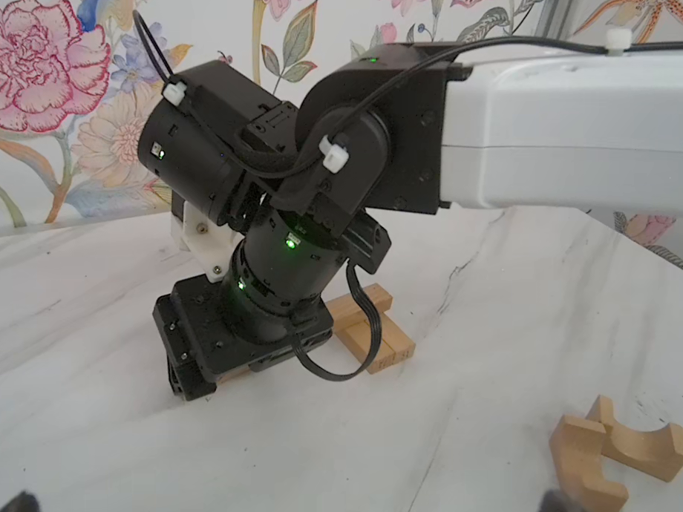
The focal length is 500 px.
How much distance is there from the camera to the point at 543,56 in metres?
0.213

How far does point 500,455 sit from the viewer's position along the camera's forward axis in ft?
1.320

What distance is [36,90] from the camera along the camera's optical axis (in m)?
0.507

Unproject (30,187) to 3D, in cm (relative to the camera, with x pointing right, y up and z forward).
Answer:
(-36.4, 7.5, 54.7)

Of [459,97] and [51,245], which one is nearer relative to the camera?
[459,97]

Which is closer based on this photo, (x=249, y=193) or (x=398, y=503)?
(x=249, y=193)

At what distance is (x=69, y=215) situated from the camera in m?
0.587

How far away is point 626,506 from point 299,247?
1.021 ft

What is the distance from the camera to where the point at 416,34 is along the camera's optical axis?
0.747m

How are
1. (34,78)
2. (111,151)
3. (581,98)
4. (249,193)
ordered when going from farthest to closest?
(111,151)
(34,78)
(249,193)
(581,98)

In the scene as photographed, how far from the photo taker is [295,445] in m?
0.374

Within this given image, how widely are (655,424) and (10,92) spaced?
684 mm

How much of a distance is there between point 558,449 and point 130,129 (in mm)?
536

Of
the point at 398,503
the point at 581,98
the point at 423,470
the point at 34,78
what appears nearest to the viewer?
the point at 581,98

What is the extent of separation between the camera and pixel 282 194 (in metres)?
0.238

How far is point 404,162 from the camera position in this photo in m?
0.214

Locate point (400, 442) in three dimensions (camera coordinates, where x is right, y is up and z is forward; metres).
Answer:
(0.043, -0.133, 0.395)

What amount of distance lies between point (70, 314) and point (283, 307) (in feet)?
0.854

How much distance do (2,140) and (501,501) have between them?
57.5cm

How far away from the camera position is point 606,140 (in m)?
0.195

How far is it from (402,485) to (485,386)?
0.430 feet

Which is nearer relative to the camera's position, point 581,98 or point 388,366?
point 581,98

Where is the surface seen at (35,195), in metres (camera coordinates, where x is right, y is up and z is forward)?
(-0.362, 0.067, 0.554)
